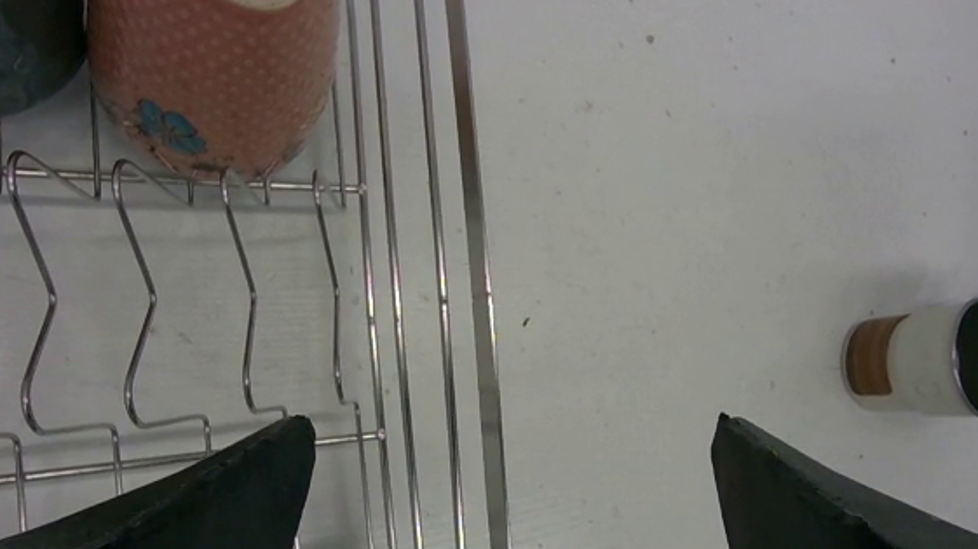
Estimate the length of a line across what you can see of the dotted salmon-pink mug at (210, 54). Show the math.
Actual span ≈ 7.9 cm
Edge pixels: (89, 54), (335, 54)
Apparent span = 335 - 89 = 246 px
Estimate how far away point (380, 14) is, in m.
0.337
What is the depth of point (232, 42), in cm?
19.1
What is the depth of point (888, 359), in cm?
44.7
